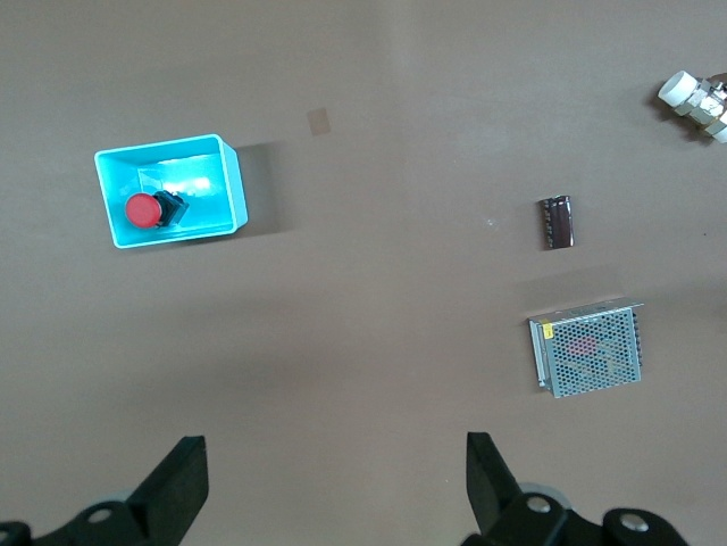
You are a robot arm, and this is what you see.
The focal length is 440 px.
how far the surface at (15,238) from the surface at (66,44)
Reply in plain English. Answer: Going straight from the surface at (15,238) to the surface at (66,44) covers 252 mm.
For the log: distance between the red button @ (142,211) and the surface at (189,151)? Reply in plain English. Answer: Going straight from the red button @ (142,211) to the surface at (189,151) covers 95 mm.
I'd like the distance from the camera to the red button @ (142,211). Reply in plain English. Answer: The camera sees the red button @ (142,211) at a depth of 480 mm.
distance from camera to the cyan bin @ (234,188)? Reply in plain English. Answer: Judging by eye, the cyan bin @ (234,188) is 509 mm from the camera.
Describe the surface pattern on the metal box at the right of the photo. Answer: Its face is perforated with a grid of small holes.
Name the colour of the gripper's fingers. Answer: Black
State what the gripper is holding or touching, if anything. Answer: Nothing
